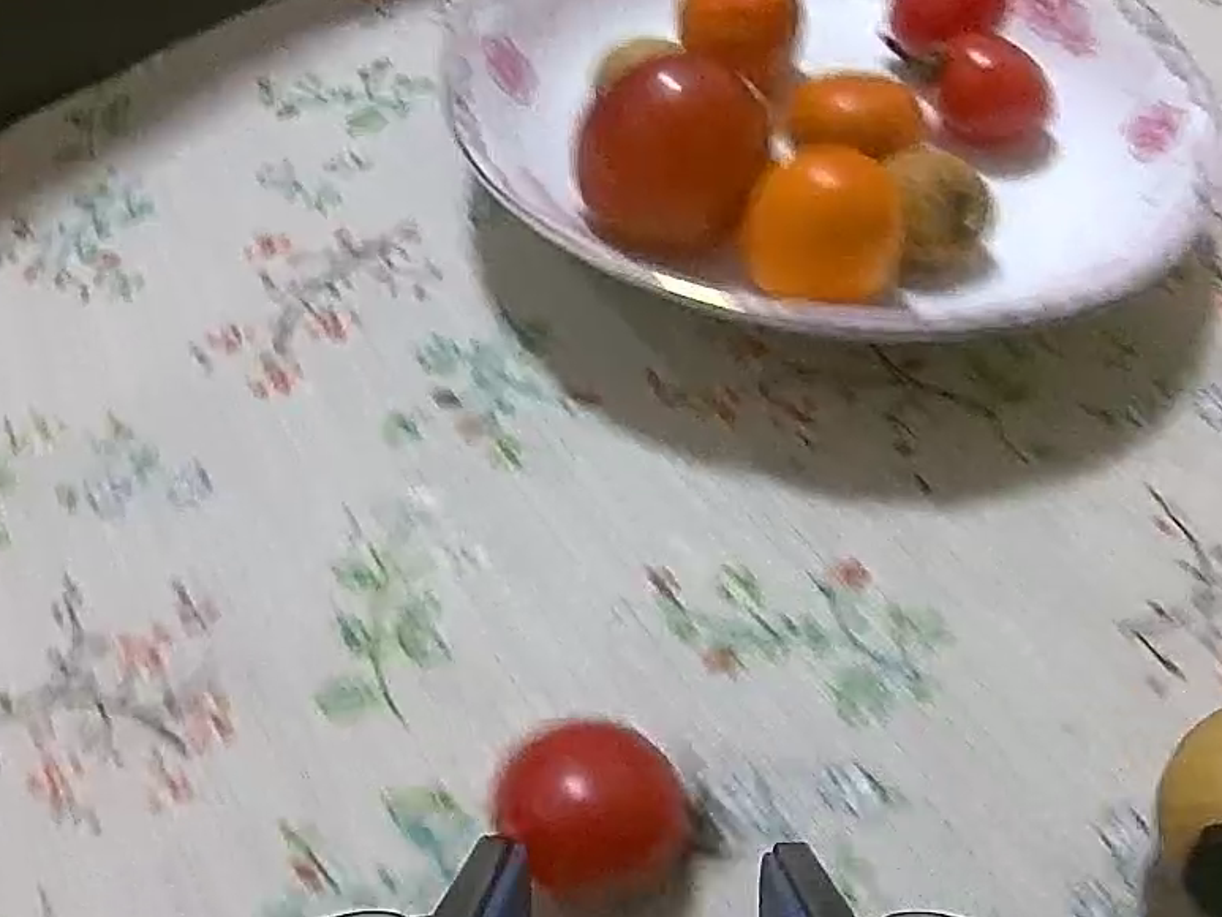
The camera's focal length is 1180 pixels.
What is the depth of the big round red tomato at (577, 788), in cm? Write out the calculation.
Physical size ≈ 2.7 cm
Edge pixels: (537, 732), (648, 886)
Apparent size = √((648 − 537)² + (886 − 732)²) = 190 px
Depth = focal length × physical size / apparent size = 1180 × 2.7 / 190 = 16.8 cm
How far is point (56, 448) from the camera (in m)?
0.229
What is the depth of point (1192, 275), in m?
0.249
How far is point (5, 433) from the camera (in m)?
0.231
